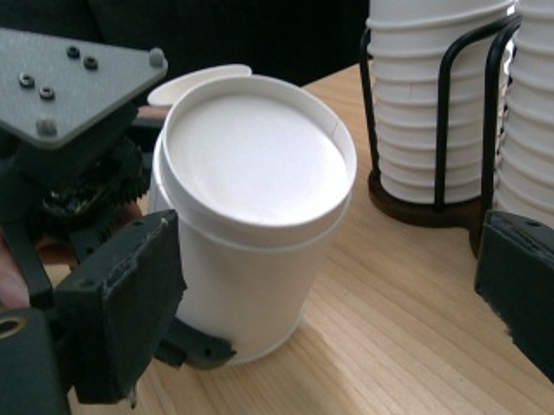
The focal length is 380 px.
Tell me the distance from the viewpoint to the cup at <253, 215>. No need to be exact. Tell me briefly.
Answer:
I'd say 12 cm.
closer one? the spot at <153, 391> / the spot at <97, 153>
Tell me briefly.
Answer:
The spot at <97, 153> is closest.
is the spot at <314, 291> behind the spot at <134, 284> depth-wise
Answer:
Yes
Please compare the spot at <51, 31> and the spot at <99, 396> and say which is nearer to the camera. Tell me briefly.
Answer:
The closer one is the spot at <99, 396>.
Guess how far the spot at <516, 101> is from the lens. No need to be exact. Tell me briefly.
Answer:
Roughly 17 cm.
